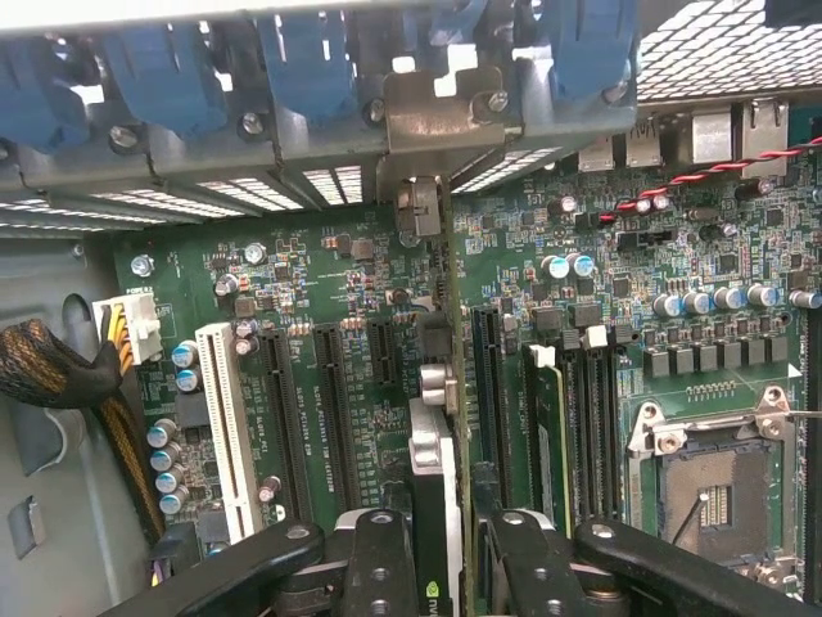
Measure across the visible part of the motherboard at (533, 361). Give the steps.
Real size ≈ 26.7 cm
Endpoints: (162, 341), (807, 376)
Size in pixels = √((807 − 162)² + (376 − 341)²) = 646 px
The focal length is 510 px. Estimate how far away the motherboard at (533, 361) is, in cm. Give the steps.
Distance from the camera = focal length × real size ÷ size in pixels = 510 × 26.7 ÷ 646 = 21.1 cm
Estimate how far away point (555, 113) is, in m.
0.086
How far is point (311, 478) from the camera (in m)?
0.204
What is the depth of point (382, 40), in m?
0.080
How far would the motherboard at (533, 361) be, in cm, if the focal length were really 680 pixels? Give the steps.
Distance from the camera = focal length × real size ÷ size in pixels = 680 × 26.7 ÷ 646 = 28.1 cm
